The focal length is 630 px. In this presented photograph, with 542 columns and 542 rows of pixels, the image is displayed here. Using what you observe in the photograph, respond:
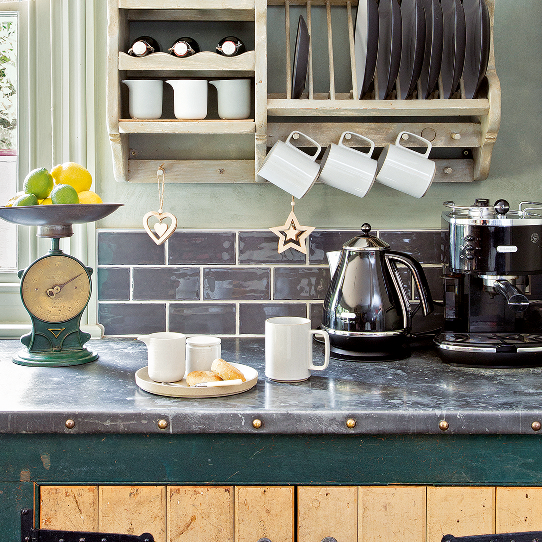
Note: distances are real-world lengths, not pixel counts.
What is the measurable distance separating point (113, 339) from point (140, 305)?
0.12 metres

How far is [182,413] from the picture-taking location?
46.3 inches

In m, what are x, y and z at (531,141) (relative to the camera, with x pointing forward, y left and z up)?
(1.74, -0.73, 0.36)

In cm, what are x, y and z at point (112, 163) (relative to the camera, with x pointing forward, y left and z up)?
(178, 45, 30)

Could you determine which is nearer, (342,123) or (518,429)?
(518,429)

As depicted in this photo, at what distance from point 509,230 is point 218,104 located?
0.78 meters

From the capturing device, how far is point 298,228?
169 cm

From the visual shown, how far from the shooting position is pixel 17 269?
187 centimetres

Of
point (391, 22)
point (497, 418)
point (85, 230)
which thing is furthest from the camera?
point (85, 230)

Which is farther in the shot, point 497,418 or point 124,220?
point 124,220

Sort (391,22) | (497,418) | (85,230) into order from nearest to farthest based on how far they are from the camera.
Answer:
1. (497,418)
2. (391,22)
3. (85,230)

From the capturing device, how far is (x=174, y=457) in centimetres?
119

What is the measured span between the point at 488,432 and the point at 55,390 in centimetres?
86

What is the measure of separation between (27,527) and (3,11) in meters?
1.41

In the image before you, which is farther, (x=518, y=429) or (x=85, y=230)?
(x=85, y=230)

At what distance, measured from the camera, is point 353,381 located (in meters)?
1.36

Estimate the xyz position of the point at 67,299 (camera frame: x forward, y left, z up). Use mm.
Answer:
(1522, 489, -67)

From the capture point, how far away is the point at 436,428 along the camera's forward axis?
117 cm

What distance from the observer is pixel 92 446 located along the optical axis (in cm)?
119

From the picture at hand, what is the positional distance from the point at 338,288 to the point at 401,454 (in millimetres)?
455

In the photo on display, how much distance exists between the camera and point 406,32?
5.02ft

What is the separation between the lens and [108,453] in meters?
1.19

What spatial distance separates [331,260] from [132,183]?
61cm
